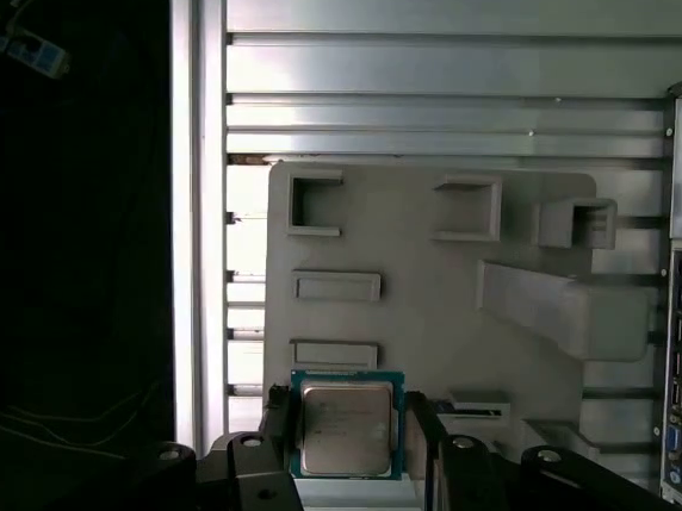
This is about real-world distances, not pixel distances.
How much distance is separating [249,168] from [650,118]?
271 mm

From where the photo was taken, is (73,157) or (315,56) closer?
(315,56)

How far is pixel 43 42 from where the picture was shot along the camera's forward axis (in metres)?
1.11

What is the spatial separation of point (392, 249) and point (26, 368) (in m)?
1.22

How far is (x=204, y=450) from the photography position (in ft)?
1.06

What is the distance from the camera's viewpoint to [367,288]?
1.005 feet

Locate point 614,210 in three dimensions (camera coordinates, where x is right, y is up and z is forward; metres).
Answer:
(0.159, 0.026, 0.278)

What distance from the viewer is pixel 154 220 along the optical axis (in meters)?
1.14

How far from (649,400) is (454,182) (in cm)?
21.3

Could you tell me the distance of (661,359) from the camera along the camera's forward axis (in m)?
0.32

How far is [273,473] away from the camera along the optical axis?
0.315 ft

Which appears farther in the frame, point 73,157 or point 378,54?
point 73,157

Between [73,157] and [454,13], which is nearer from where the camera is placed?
[454,13]

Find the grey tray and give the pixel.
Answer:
(425, 299)

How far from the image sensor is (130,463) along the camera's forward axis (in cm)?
9.6

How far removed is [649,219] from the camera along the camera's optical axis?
32.5 centimetres

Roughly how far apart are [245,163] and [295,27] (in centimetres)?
9.6

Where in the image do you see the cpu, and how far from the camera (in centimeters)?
[347,427], 15.5 centimeters

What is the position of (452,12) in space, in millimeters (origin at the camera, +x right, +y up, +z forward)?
(74, 161, 314)
